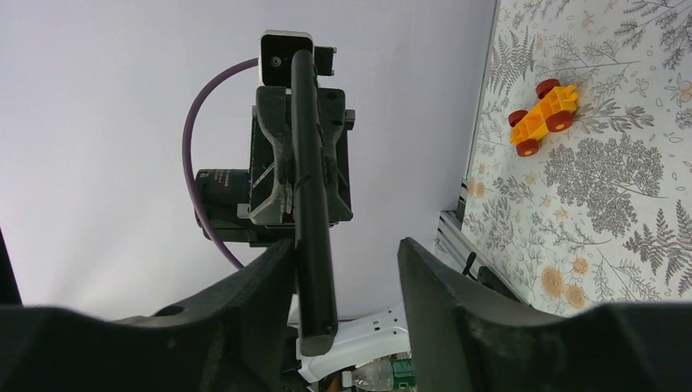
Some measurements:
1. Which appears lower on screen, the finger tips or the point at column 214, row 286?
The point at column 214, row 286
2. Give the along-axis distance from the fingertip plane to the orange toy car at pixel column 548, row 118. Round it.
26cm
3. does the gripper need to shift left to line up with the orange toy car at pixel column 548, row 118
Nope
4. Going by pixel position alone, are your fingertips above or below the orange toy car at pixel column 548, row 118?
Below
